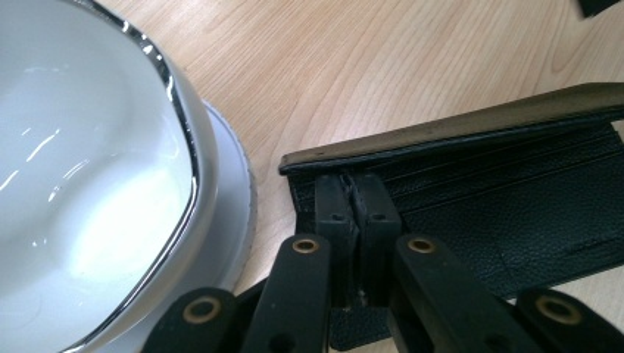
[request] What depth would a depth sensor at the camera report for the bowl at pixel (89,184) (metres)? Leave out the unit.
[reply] 0.169
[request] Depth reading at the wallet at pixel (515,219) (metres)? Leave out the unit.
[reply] 0.165
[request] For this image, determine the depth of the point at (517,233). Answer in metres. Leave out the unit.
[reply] 0.163
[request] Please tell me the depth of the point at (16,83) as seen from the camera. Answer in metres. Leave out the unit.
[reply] 0.137
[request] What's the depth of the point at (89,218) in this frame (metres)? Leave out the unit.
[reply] 0.164
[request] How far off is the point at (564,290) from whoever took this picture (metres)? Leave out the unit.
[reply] 0.161
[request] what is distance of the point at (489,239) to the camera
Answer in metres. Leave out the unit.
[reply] 0.163
